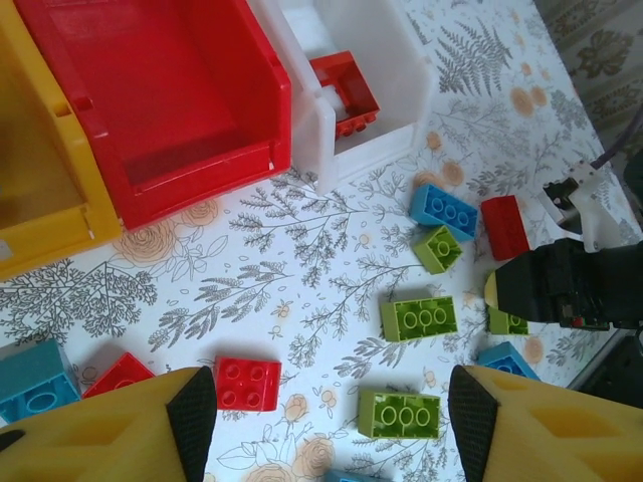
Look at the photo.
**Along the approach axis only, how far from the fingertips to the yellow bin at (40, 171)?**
165 millimeters from the fingertips.

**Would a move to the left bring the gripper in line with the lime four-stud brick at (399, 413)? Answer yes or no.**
No.

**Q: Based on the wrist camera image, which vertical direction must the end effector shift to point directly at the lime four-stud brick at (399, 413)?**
Direction: down.

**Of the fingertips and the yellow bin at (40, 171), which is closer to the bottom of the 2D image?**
The fingertips are closer to the bottom edge than the yellow bin at (40, 171).

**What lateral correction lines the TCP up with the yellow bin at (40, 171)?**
Approximately 178 millimeters left.

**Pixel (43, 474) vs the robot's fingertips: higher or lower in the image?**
Pixel (43, 474) is lower in the image.

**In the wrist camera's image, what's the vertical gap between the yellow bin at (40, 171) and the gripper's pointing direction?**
6 millimeters up.

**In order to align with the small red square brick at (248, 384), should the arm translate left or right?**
Going by the photo, left.

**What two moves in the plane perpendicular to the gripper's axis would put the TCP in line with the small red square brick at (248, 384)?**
Move the gripper 52 millimeters left and 122 millimeters down.

